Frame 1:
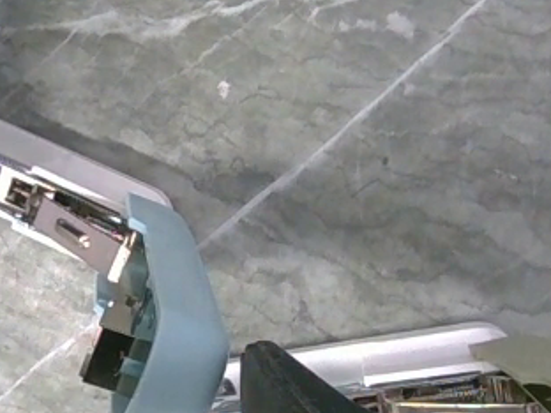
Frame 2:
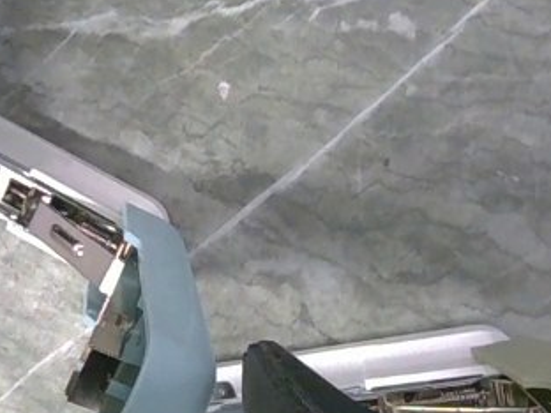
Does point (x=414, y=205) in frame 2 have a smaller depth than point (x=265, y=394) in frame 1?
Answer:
No.
